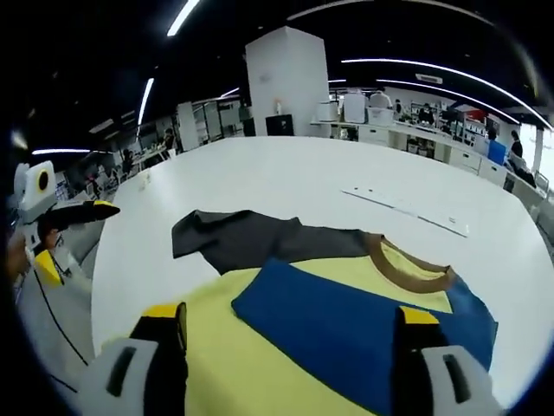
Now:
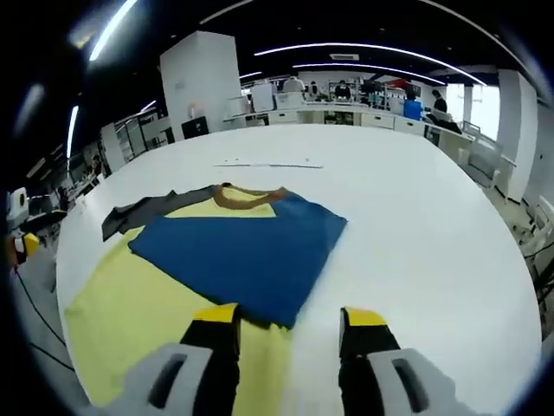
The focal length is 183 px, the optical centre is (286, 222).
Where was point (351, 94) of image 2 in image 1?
[433, 120]
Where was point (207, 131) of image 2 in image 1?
[292, 131]
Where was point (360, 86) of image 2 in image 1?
[441, 112]
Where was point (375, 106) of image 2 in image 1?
[455, 137]
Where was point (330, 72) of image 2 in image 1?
[411, 91]
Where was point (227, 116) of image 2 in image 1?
[315, 120]
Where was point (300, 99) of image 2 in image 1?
[390, 117]
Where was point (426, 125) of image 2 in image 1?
[507, 172]
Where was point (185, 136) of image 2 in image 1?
[269, 131]
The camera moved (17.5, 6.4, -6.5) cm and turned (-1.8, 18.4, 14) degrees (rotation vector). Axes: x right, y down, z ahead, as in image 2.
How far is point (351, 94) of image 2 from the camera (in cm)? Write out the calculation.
In image 1: (433, 120)
Lens distortion: too large to triangulate
Estimated depth ~ 435.7 cm
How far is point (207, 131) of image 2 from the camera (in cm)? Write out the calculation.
In image 1: (292, 131)
Lens distortion: too large to triangulate
Estimated depth ~ 230.0 cm
